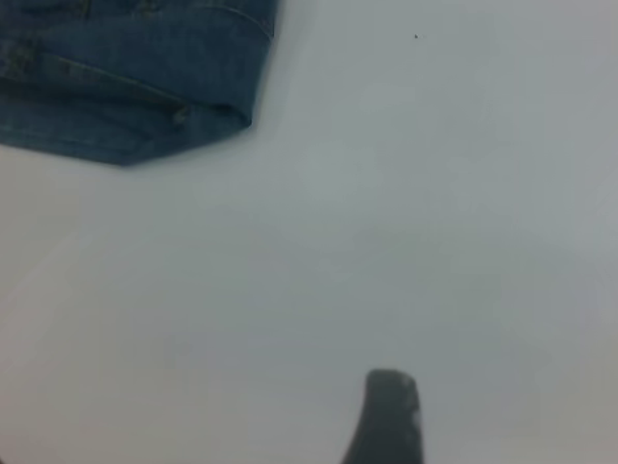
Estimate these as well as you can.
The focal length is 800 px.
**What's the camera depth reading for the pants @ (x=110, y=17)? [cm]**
53.6

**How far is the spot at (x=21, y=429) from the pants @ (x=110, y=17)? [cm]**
26.9

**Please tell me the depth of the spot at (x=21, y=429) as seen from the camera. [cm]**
43.1

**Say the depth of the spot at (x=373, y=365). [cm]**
43.4

